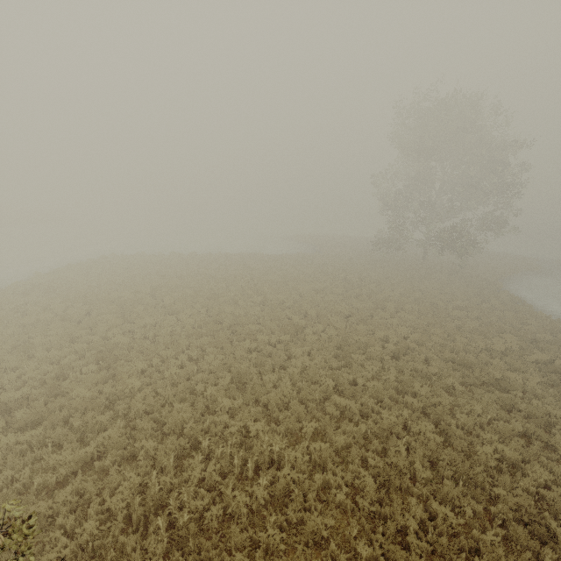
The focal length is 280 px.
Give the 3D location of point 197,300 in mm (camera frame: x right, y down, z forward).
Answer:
(-5565, 1325, 18844)

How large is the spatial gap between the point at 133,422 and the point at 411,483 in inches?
339

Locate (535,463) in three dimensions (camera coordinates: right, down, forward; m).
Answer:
(7.64, 5.48, 8.41)

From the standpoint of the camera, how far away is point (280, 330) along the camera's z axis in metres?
15.1

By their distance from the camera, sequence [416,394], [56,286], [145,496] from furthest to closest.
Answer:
[56,286]
[416,394]
[145,496]

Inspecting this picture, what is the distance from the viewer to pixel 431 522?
6586 millimetres

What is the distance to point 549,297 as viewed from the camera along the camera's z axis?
25.2 meters

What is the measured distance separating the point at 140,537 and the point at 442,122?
33805 mm

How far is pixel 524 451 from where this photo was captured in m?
8.58

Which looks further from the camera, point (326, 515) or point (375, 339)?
point (375, 339)

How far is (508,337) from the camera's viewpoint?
1575 cm

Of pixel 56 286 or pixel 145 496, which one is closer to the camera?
pixel 145 496

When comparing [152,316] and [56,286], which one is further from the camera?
[56,286]

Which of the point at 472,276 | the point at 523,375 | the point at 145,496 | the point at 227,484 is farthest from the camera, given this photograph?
the point at 472,276

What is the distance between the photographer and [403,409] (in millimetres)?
10195

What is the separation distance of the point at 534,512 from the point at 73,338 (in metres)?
17.8

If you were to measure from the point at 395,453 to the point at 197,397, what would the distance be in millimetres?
6815

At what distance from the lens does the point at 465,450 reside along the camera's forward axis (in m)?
8.88

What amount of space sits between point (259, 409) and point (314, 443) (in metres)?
2.42

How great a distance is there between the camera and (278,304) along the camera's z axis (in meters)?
19.8
